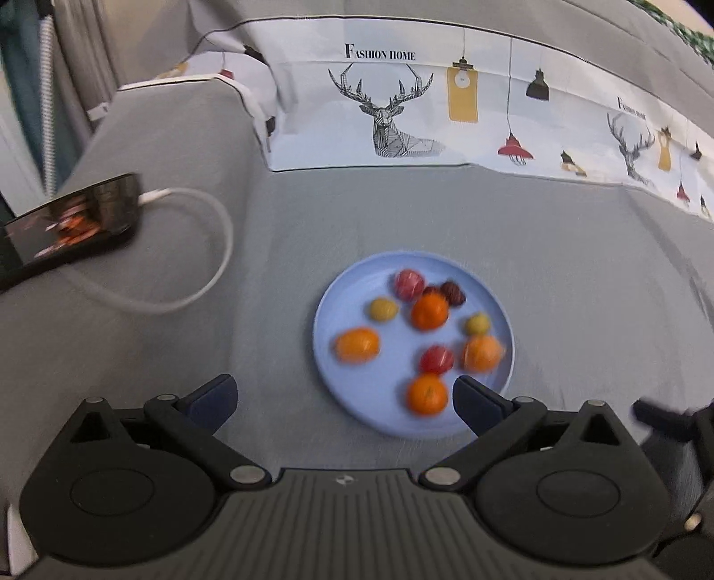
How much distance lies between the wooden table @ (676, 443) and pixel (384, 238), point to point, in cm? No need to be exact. Not in view
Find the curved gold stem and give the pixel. Not in the image
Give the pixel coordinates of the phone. (71, 223)
